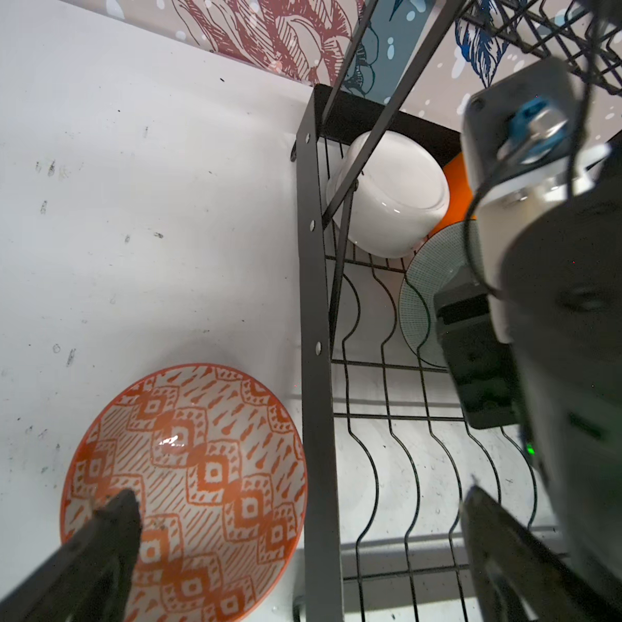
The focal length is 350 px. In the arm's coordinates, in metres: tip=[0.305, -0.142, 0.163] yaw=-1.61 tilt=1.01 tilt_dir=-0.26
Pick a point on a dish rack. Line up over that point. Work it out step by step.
Dish rack: pixel (396, 454)
Going straight down, the gripper lands at: (217, 511)
Error right in the picture ≈ 0.136 m
Error up in the picture ≈ 0.036 m
Picture right, in the arm's axes = (cos(yaw), sin(yaw)) = (cos(-1.61), sin(-1.61)) = (-0.039, -0.999)
Picture up, in the arm's axes = (-sin(yaw), cos(yaw)) = (0.999, -0.039)
Move = error right × picture right + error up × picture up = 0.136 × (-0.039, -0.999) + 0.036 × (0.999, -0.039) = (0.031, -0.137) m
Goal = tip + move = (0.305, -0.142) + (0.031, -0.137) = (0.336, -0.279) m
Length of the move = √(0.031² + (-0.137)²) = 0.140 m
Lined up before moving (within 0.02 m)? 0.140 ≥ 0.02, so no
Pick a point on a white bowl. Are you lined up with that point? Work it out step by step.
White bowl: pixel (403, 191)
Going straight down, the gripper lands at: (217, 511)
Error right in the picture ≈ 0.121 m
Error up in the picture ≈ 0.222 m
Picture right, in the arm's axes = (cos(yaw), sin(yaw)) = (cos(-1.61), sin(-1.61)) = (-0.039, -0.999)
Picture up, in the arm's axes = (-sin(yaw), cos(yaw)) = (0.999, -0.039)
Move = error right × picture right + error up × picture up = 0.121 × (-0.039, -0.999) + 0.222 × (0.999, -0.039) = (0.217, -0.130) m
Goal = tip + move = (0.305, -0.142) + (0.217, -0.130) = (0.522, -0.272) m
Length of the move = √(0.217² + (-0.130)²) = 0.253 m
Lined up (within 0.02 m)? 0.253 ≥ 0.02, so no
